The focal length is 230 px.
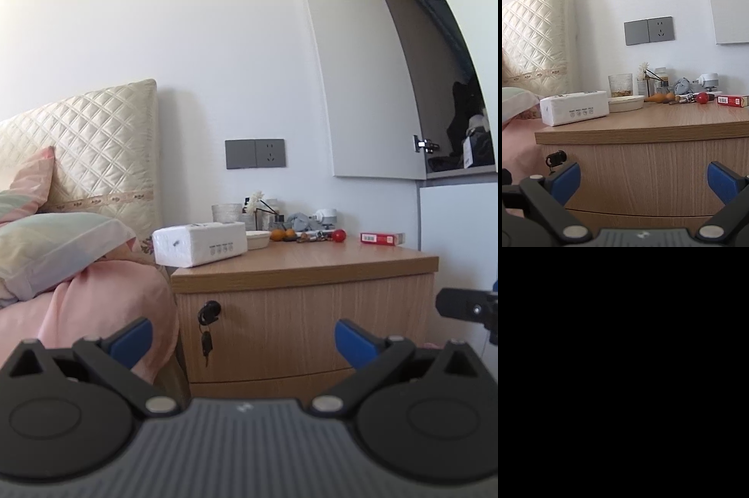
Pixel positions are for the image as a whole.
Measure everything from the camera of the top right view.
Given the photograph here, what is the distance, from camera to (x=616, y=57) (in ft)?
2.662

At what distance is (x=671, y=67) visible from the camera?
768mm

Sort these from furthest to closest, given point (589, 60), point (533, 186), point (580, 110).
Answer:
point (589, 60) > point (580, 110) > point (533, 186)

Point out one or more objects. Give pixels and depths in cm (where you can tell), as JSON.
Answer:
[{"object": "tissue pack", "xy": [575, 107], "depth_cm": 47.5}, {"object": "glass", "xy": [621, 85]}]

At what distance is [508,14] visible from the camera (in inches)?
29.97

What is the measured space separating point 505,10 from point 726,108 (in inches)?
34.59

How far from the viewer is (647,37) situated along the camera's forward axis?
0.767 metres

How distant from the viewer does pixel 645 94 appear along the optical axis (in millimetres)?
762

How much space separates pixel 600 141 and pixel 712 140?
0.181m

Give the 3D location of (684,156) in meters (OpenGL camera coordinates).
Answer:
(0.092, -0.052, -0.357)

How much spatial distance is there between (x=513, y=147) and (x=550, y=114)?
131mm

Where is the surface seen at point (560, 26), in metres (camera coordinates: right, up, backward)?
(-0.231, 0.330, -0.736)

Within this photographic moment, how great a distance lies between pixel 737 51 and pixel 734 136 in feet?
1.654

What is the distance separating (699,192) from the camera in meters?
0.363

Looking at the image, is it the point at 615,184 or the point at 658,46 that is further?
the point at 658,46

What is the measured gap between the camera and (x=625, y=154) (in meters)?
0.386

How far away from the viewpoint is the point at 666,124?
36.8 centimetres

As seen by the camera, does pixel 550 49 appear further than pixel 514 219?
Yes
